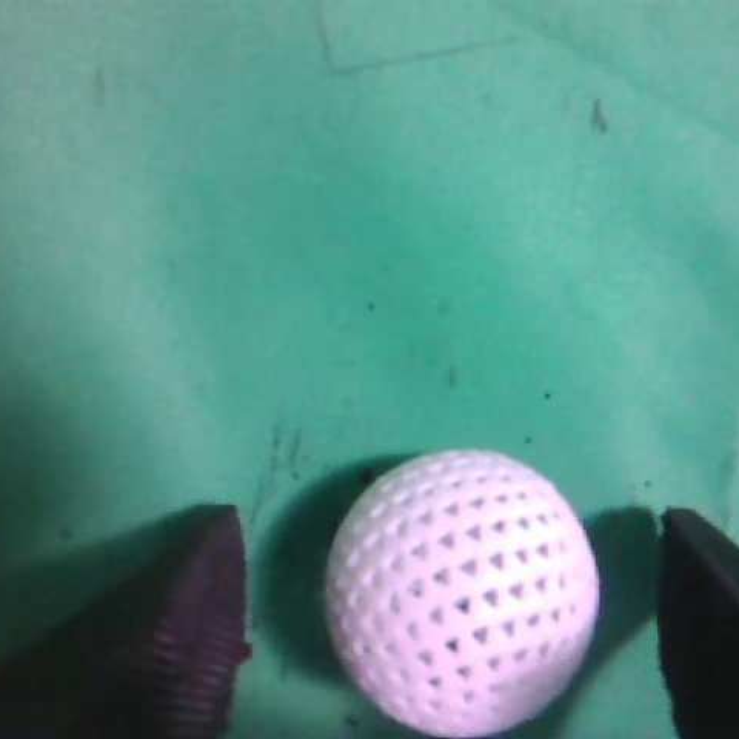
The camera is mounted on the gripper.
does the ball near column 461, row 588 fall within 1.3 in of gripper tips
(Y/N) Y
